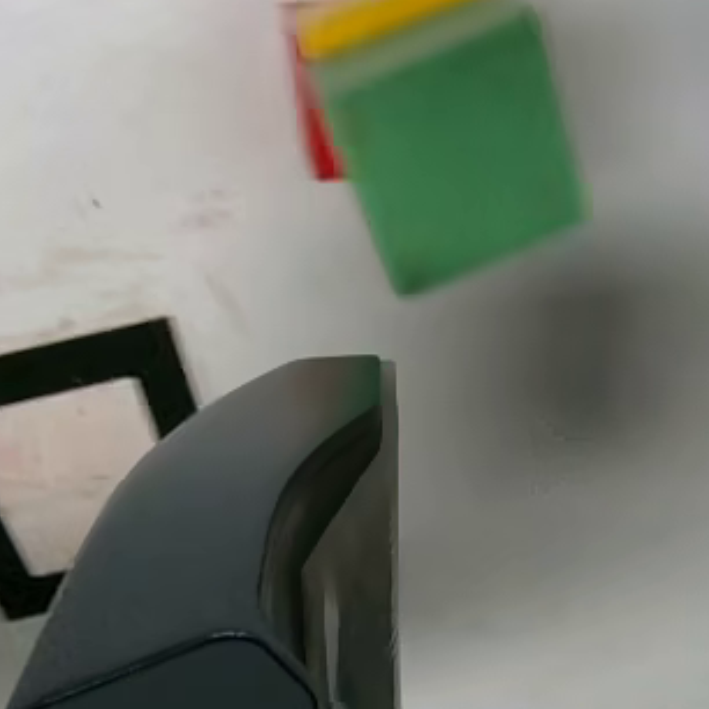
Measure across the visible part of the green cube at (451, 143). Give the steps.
Physical size ~ 4.2 cm
Edge pixels: (352, 183), (557, 102)
Size in the image = sqrt((557 - 352)**2 + (183 - 102)**2) = 220 px
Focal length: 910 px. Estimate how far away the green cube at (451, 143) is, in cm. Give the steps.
Depth = focal length * physical size / size in the image = 910 * 4.2 / 220 = 17.4 cm
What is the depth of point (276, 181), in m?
0.28
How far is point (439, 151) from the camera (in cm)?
17.5
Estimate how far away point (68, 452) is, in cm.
31.4
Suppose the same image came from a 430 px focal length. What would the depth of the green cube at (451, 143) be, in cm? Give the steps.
Depth = focal length * physical size / size in the image = 430 * 4.2 / 220 = 8.2 cm
